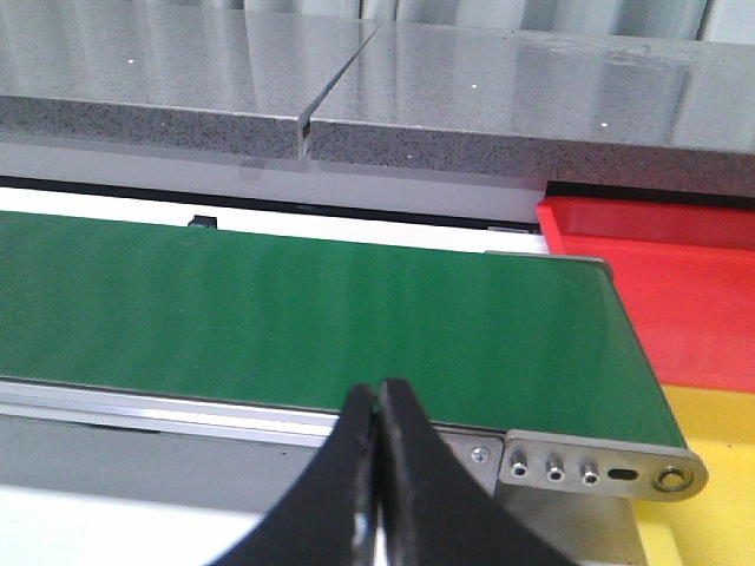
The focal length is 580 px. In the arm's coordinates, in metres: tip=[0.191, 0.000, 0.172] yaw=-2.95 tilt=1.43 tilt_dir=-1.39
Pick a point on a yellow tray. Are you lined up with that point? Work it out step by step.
Yellow tray: at (706, 530)
Where the gripper would land if lowered straight down: below the picture
Gap right in the picture ≈ 0.160 m
Gap up in the picture ≈ 0.099 m
Picture right, in the arm's axes = (cos(yaw), sin(yaw)) = (cos(-2.95), sin(-2.95)) = (-0.982, -0.190)
Picture up, in the arm's axes = (-sin(yaw), cos(yaw)) = (0.190, -0.982)
Move = gap right · picture right + gap up · picture up = 0.160 · (-0.982, -0.190) + 0.099 · (0.190, -0.982) = (-0.138, -0.128) m
New position = tip + move = (0.191, 0.000) + (-0.138, -0.128) = (0.053, -0.128) m
Distance to move = √((-0.138)² + (-0.128)²) = 0.188 m
Lined up (within 0.02 m)? 0.188 ≥ 0.02, so no
